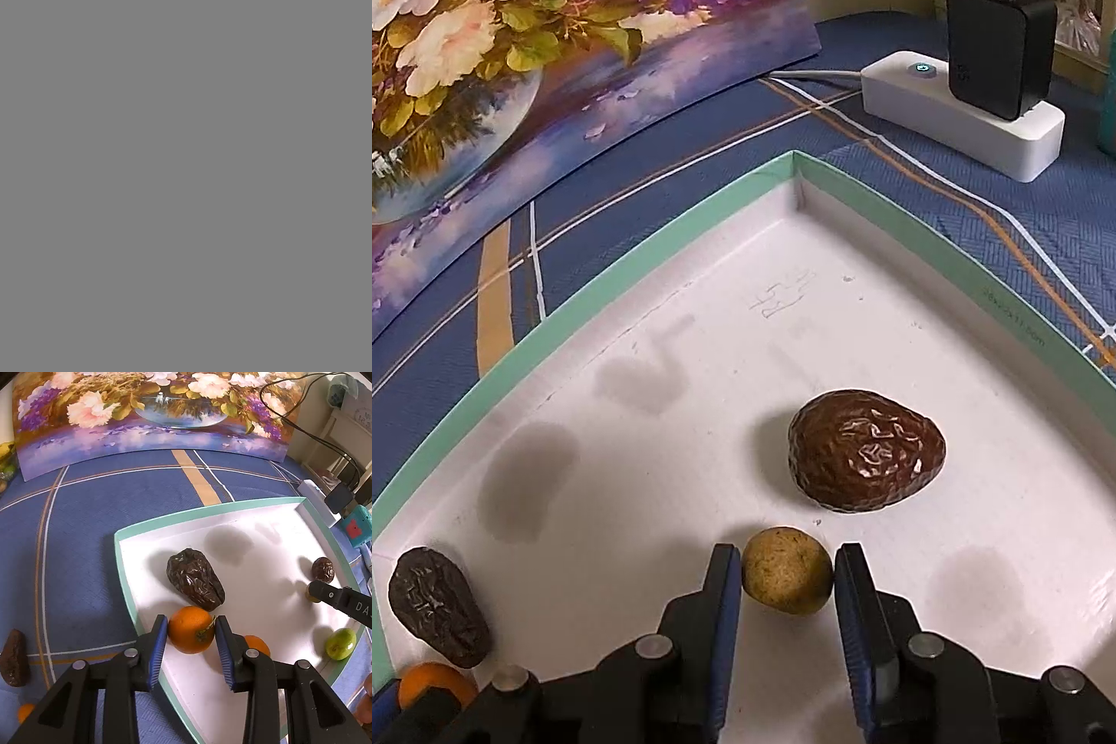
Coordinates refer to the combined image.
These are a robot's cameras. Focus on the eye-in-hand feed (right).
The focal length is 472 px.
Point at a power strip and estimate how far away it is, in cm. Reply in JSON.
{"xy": [968, 114], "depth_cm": 18.3}
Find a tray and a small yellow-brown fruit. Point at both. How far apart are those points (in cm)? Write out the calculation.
Tray: pixel (1014, 310), depth ≈ 13.3 cm
Small yellow-brown fruit: pixel (785, 580), depth ≈ 12.1 cm
Gap in the image plane ≈ 10.7 cm
Depth gap = 13.3 − 12.1 = 1.2 cm
Total distance = √(gap in the image plane² + depth gap²) = √(10.7² + 1.2²) = 10.8 cm
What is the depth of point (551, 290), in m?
0.22
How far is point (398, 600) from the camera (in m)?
0.14
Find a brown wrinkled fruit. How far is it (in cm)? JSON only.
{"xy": [867, 459], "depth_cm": 12.4}
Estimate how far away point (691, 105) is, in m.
0.28
